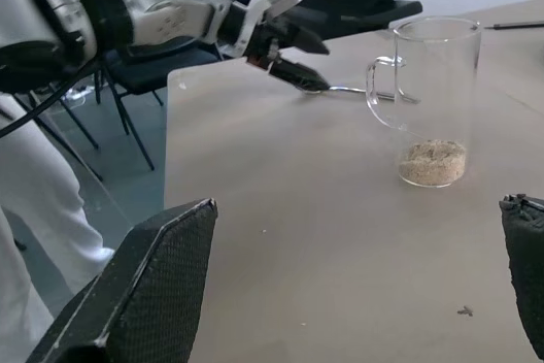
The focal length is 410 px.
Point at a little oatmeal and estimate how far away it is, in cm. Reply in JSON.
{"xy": [434, 161], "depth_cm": 32.7}
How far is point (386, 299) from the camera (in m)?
0.241
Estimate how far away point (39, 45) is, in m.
0.302
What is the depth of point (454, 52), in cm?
26.7
